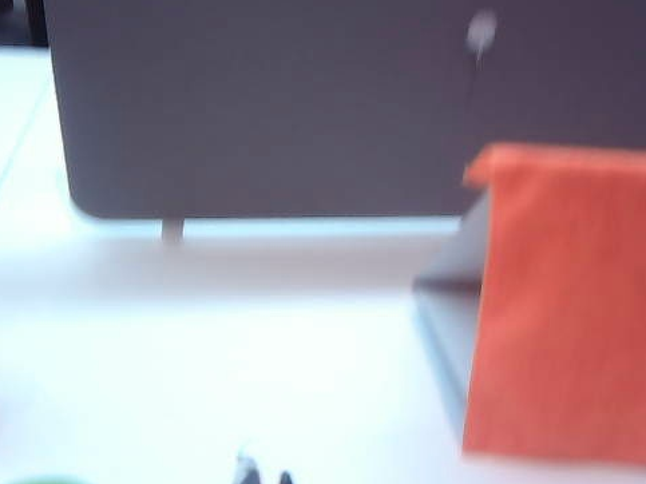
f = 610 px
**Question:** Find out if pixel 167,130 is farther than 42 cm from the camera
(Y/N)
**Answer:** Y

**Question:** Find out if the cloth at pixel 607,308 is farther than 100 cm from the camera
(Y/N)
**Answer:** N

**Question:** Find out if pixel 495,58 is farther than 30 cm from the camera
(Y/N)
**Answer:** Y

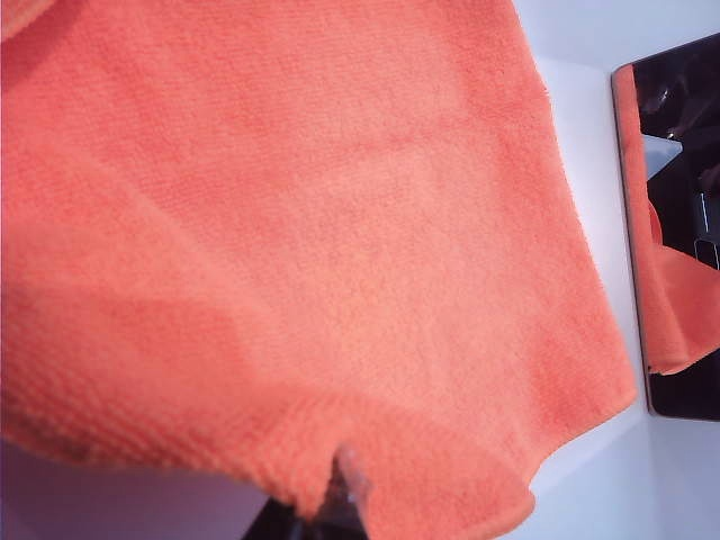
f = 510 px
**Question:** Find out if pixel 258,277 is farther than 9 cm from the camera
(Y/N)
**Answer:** Y

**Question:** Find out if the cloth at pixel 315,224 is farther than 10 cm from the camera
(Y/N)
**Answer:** Y

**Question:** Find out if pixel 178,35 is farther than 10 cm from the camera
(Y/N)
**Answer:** Y

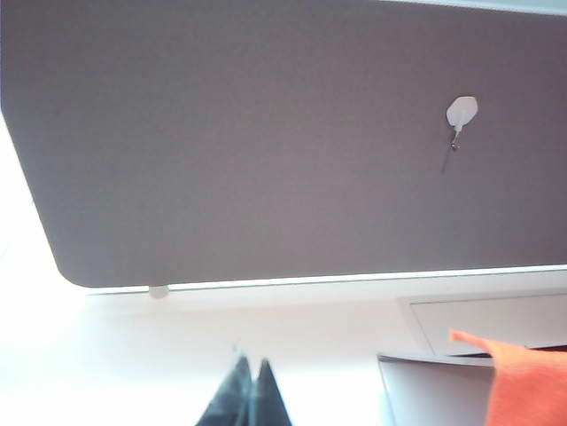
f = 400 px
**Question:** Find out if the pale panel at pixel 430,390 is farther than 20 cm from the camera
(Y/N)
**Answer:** Y

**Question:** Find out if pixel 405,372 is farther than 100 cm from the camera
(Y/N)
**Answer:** N

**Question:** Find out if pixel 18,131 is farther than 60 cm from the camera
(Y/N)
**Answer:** N

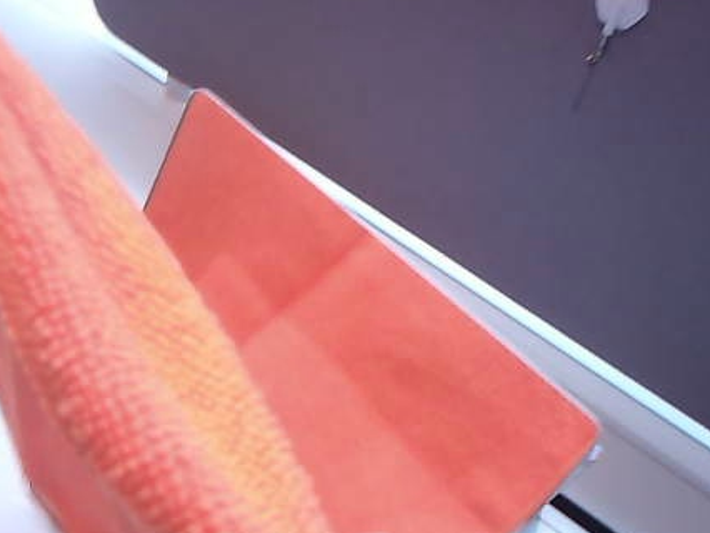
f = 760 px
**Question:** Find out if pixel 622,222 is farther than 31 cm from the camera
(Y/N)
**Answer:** Y

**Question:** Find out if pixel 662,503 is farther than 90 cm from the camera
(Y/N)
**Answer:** N

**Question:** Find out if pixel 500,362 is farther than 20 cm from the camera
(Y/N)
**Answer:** Y

